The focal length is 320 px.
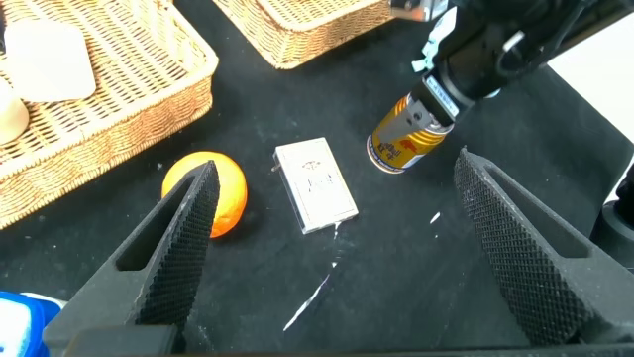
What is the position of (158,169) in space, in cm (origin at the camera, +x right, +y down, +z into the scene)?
(-15.1, -0.8, 31.6)

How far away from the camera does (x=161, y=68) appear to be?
358 millimetres

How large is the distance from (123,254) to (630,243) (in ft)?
2.033

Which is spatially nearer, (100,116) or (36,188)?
(36,188)

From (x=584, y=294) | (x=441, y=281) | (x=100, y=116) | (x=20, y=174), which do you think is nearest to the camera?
(x=584, y=294)

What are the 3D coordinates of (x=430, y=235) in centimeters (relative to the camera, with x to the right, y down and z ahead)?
(14.3, 7.0, 38.1)

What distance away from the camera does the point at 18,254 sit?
0.253 metres

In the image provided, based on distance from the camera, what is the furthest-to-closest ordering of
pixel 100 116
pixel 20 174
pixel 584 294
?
pixel 100 116
pixel 20 174
pixel 584 294

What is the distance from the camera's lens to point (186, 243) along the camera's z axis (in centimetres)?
9.3

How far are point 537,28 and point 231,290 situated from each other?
0.318m

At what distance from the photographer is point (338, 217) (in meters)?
0.336

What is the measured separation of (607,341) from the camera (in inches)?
2.49

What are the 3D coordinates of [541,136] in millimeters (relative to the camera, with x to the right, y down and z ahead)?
(387, -68, 532)

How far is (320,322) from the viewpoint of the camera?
0.300 metres

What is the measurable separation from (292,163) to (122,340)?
0.291 metres

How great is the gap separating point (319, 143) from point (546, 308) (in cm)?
30.4

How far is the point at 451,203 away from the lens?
0.412 m

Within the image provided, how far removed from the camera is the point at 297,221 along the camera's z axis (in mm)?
338

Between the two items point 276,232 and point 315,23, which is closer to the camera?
point 276,232

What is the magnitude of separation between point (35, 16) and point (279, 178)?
1.012 ft

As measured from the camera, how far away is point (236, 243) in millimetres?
308

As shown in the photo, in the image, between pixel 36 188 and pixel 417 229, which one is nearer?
pixel 36 188

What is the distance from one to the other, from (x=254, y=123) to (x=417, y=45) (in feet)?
1.086
